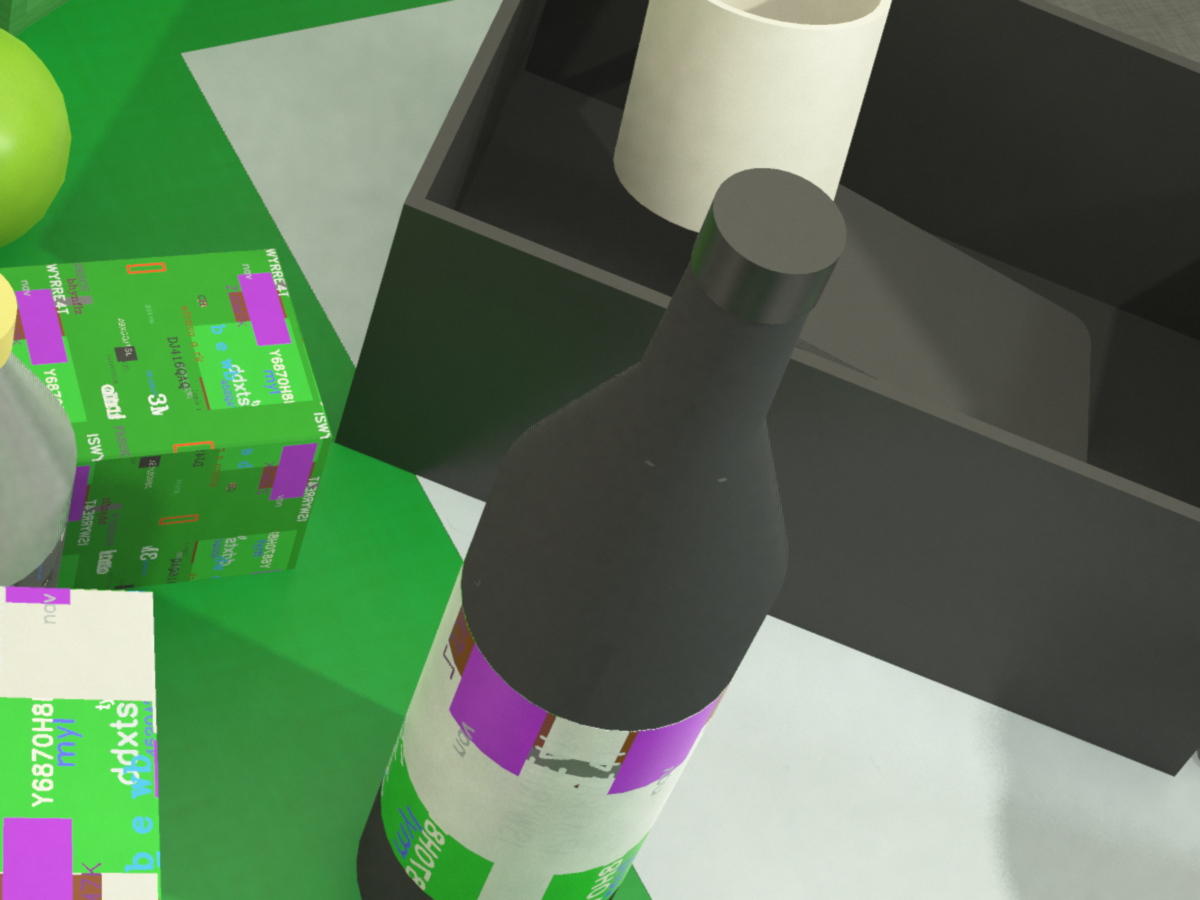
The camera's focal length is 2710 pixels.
I'm wondering how far the bottle near [609, 586] is from the surface at [946, 554]. Measure in centimetres. Roughly is fine.
~24 cm.
Give the 3D distance separating the surface at [989, 553] and the surface at [1178, 176]. Measure in centimetres. Roughly is fine.
~20 cm.
How much farther into the scene does the surface at [989, 553] lie than the bottle near [609, 586] in centimetres? Roughly is fine.
~20 cm.
The surface at [455, 745] or the surface at [1178, 176], which one's closer?
The surface at [455, 745].
Can you tell me which is farther away, the surface at [455, 126] or the surface at [656, 261]?
The surface at [656, 261].
The surface at [946, 554] closer than 40 cm to the lens?
No.
Depth estimate for the surface at [1042, 430], please. Measure in centimetres. Roughly is fine.
~94 cm.
Calculate the distance from the surface at [1042, 430] to the surface at [455, 126]. Measure in centimetres. Roughly is fine.
~25 cm.
